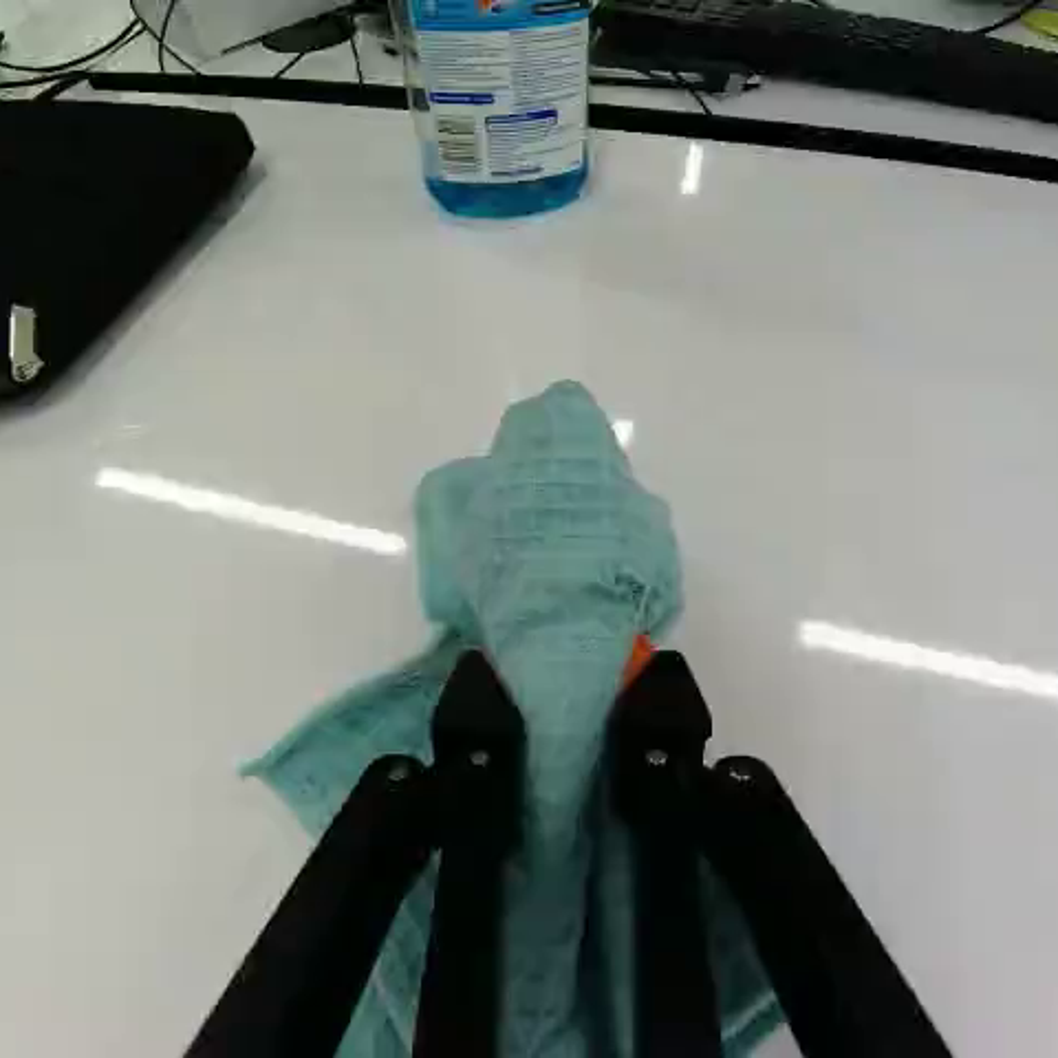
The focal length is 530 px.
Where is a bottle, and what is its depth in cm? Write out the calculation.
Position in the image: (499, 100)
Edges: (411, 109), (587, 109)
Size in pixels = 587 - 411 = 176 px
Actual size: about 10.4 cm
Depth = focal length * actual size / size in pixels = 530 * 10.4 / 176 = 31.3 cm
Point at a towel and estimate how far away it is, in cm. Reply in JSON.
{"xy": [549, 532], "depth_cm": 16.6}
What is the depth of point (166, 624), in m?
0.213
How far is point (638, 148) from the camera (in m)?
0.396
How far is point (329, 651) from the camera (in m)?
0.208
